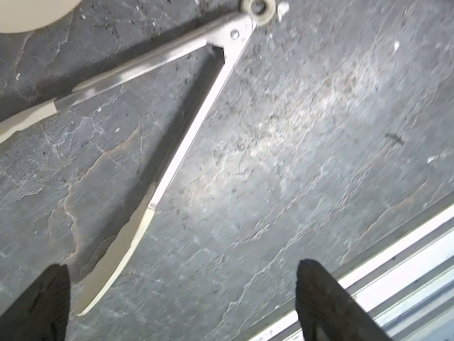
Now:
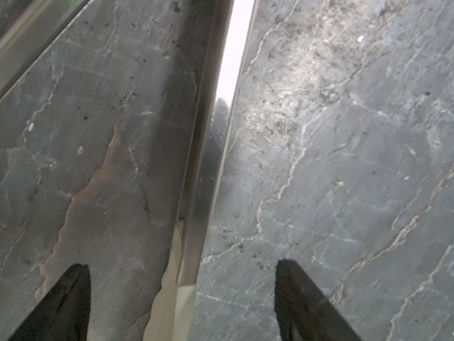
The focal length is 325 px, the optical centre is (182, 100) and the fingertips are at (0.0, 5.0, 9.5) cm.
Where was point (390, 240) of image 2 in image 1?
[253, 234]
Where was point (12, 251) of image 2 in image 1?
[59, 171]
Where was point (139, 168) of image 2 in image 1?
[142, 149]
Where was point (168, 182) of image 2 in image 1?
[154, 161]
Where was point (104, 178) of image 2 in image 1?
[123, 148]
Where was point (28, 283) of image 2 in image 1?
[58, 193]
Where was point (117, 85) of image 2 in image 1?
[147, 105]
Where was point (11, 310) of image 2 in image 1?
[41, 206]
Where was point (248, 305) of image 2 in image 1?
[170, 249]
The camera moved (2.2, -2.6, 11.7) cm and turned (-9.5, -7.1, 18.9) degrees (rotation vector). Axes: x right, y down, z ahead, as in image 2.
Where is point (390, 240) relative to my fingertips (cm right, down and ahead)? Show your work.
Match in image 1: (253, 234)
Lens distortion: small
Corrected for the turn = (253, 234) rotated by (9.5, 7.1, -18.9) degrees = (323, 144)
Parallax in y = 144 − 240 = -96 px
Pixels from centre = 144 − 100 = 44 px
Depth = (focal length × move down − pixels from centre × move ahead) / parallax = (325 × (-2.6) − 44 × 11.7) / (-96) = (-845 − 514.8) / (-96) = -1359.8 / (-96) = 14.2 cm
Right of the camera ≈ 9.1 cm
Down from the camera ≈ 5.8 cm
Offset = (right, down, depth) − fingertips = (9.1, 5.8, 14.2) − (0.0, 5.0, 9.5) = (9.1, 0.8, 4.7) cm
Between the fingers? no
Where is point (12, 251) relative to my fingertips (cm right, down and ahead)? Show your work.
Match in image 1: (59, 171)
Lens distortion: small
Corrected for the turn = (59, 171) rotated by (9.5, 7.1, -18.9) degrees = (124, 143)
Parallax in x = 124 − 12 = 112 px
Pixels from centre = 124 − 182 = -58 px
Depth = (focal length × move right − pixels from centre × move ahead) / parallax = (325 × 2.2 − (-58) × 11.7) / 112 = (715 − (-678.6)) / 112 = 1393.6 / 112 = 12.4 cm
Right of the camera ≈ -6.5 cm
Down from the camera ≈ 5.4 cm
Offset = (right, down, depth) − fingertips = (-6.5, 5.4, 12.4) − (0.0, 5.0, 9.5) = (-6.5, 0.4, 2.9) cm
Between the fingers? no
